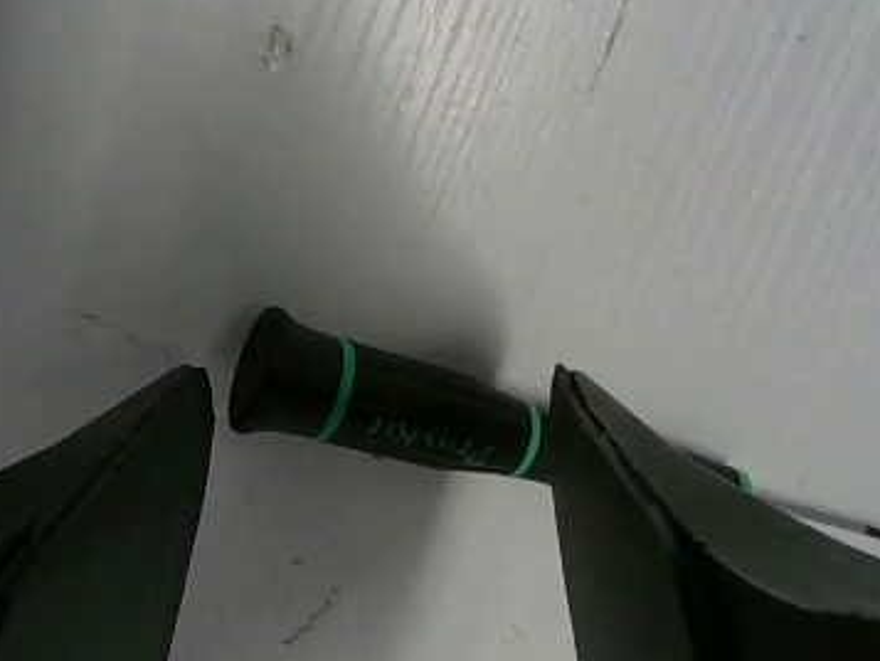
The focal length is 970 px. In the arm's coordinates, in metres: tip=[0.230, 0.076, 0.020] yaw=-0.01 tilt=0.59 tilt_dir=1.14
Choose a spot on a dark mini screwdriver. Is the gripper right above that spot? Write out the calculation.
Dark mini screwdriver: pixel (393, 410)
Spot straight below the gripper: (376, 391)
Error right in the picture: about 0.002 m
Error up in the picture: about -0.003 m
Picture right, in the arm's axes = (cos(yaw), sin(yaw)) = (cos(-0.01), sin(-0.01)) = (1.000, -0.010)
Picture up, in the arm's axes = (-sin(yaw), cos(yaw)) = (0.010, 1.000)
Move = error right * picture right + error up * picture up = 0.002 * (1.000, -0.010) + (-0.003) * (0.010, 1.000) = (0.002, -0.003) m
Target = tip + move = (0.230, 0.076) + (0.002, -0.003) = (0.232, 0.073) m
Length of the move = sqrt(0.002^2 + (-0.003)^2) = 0.004 m
Lined up (within 0.02 m)? 0.004 < 0.02, so yes
